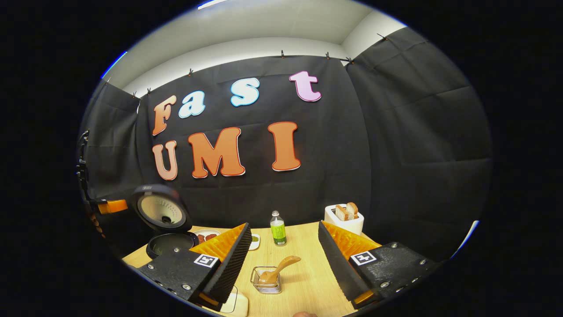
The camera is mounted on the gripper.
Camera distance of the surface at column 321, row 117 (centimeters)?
79.7cm.
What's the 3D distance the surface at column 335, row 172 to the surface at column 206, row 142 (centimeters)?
80.9cm.
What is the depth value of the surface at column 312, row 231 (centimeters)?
65.8cm.
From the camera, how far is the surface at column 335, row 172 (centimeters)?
80.9cm.
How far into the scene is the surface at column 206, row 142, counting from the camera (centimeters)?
75.6cm.
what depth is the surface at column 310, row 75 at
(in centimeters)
78.8cm.
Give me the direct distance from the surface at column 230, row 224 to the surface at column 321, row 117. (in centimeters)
96.2cm.
